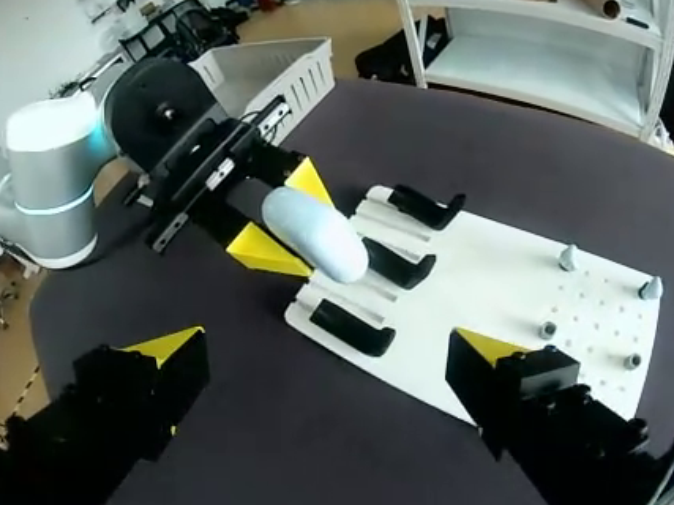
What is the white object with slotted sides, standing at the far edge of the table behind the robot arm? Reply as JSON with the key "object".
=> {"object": "basket"}
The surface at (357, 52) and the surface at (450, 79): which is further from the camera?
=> The surface at (357, 52).
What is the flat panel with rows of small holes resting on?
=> The panel is resting on the dark table.
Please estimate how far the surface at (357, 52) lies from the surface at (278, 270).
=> 2.329 m.
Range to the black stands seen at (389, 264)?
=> 0.253 m.
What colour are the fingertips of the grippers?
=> Yellow.
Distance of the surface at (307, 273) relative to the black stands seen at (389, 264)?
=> 0.103 m.
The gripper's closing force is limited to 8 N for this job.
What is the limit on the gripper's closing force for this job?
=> The gripper's closing force is limited to 8 N.
